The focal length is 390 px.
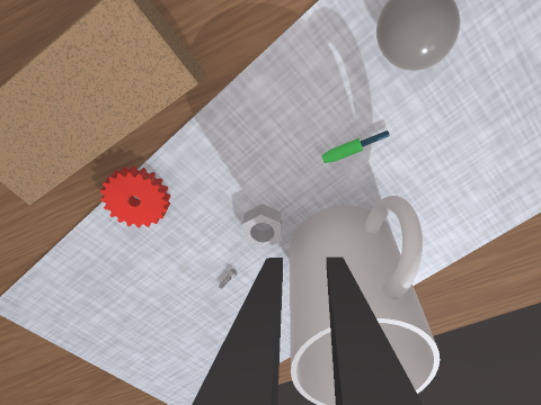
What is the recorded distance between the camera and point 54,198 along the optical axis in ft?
0.899

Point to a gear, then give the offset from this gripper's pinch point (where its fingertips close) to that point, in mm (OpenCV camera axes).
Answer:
(140, 188), offset (-95, -32, 105)

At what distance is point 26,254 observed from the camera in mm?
301

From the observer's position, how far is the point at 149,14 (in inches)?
7.72

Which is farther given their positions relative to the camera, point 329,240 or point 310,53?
point 329,240

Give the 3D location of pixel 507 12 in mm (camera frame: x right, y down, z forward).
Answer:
(128, -102, 200)

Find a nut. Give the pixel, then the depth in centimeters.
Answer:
(262,235), 27.6 centimeters

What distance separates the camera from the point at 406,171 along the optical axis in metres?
0.252

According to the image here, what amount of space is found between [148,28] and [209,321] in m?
0.230

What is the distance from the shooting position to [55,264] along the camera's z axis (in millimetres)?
303

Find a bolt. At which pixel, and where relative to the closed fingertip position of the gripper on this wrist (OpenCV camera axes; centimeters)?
(228,278), offset (-4.5, 3.5, 14.9)

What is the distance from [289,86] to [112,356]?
28.6 cm

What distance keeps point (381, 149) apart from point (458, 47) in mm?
71

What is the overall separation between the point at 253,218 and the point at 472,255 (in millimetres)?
172

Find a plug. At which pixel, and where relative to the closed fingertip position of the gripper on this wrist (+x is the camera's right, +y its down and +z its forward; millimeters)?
[351, 147], offset (36, -56, 86)

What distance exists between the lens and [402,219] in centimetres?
19.9

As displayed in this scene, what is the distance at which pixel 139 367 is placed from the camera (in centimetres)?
36.6

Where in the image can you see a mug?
[372, 275]

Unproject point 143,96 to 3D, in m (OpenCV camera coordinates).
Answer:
(-0.066, -0.056, 0.210)

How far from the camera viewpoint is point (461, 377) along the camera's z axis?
590mm

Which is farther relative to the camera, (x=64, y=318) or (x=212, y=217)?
(x=64, y=318)

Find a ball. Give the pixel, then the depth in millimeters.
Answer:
[417,32], 172 millimeters
